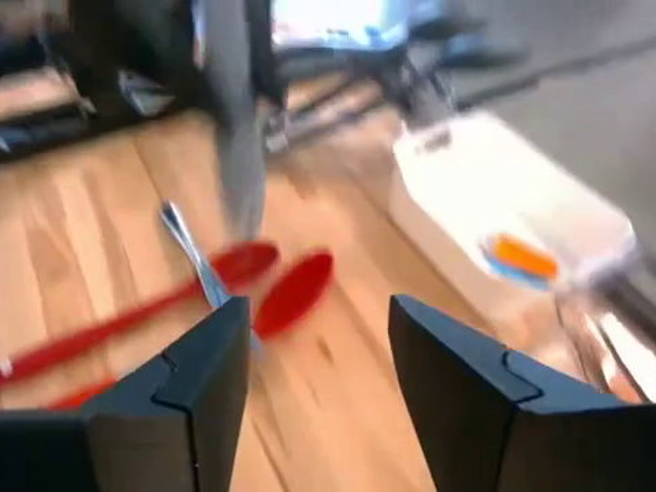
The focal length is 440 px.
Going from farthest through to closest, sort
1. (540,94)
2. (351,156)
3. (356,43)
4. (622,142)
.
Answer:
1. (540,94)
2. (622,142)
3. (356,43)
4. (351,156)

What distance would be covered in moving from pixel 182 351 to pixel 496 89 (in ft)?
7.909

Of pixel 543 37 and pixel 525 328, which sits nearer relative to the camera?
pixel 525 328

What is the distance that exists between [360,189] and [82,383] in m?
0.345

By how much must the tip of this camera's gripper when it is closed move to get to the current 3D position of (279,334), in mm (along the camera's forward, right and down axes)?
(263, -41, 56)

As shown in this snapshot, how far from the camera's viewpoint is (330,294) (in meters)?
0.432

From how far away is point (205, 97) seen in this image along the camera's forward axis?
6.67 inches

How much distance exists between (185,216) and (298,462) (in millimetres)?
270

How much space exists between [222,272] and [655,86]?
2684mm

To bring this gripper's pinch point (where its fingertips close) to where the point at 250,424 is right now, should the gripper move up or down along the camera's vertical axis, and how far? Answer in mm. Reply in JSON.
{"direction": "down", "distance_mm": 124}

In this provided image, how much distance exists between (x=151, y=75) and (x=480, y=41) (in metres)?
0.432

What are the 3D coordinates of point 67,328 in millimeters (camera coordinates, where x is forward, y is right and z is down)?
(377, -233, 74)

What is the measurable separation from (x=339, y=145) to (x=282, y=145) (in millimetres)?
73

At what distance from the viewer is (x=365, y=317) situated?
16.56 inches

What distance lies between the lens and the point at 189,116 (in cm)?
57.1

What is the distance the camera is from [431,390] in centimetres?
8.7

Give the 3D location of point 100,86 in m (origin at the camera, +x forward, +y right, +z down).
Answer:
(0.507, -0.273, -0.191)

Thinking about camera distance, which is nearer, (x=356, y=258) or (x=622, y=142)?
(x=356, y=258)

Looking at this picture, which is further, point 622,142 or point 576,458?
point 622,142

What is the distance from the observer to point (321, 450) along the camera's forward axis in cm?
34.6

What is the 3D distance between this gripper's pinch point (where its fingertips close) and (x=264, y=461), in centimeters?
27.3

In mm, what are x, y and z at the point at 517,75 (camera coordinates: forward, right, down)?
(2281, 930, -843)

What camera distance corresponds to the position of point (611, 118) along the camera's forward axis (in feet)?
7.028

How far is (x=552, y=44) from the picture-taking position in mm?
2516

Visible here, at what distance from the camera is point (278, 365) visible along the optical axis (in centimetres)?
38.2

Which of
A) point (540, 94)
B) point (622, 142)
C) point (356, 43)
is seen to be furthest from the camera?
point (540, 94)

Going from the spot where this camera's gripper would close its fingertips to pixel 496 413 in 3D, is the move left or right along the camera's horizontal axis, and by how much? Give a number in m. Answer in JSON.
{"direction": "right", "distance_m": 0.024}
